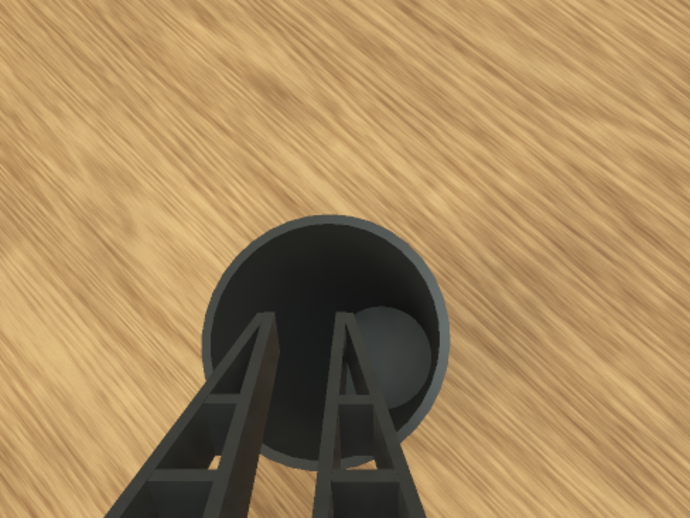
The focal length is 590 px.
how about pixel [605, 167], is it farther than 0.1m from the camera Yes.
what is distance of pixel [221, 91] to the camera
Measure in metres. 0.329m.
is the cup seen at [306, 303] further away than 0.2m from cam Yes.
Say the depth of pixel [652, 2]. Measure in metres. 0.285m.
Which sits further from the lens, pixel [308, 411] or pixel [127, 296]? Pixel [127, 296].
nearer the camera? pixel [37, 314] or pixel [615, 152] Pixel [615, 152].
Find the distance between pixel [605, 167] and the cup seen at [306, 303]. Measure in metres. 0.154m.
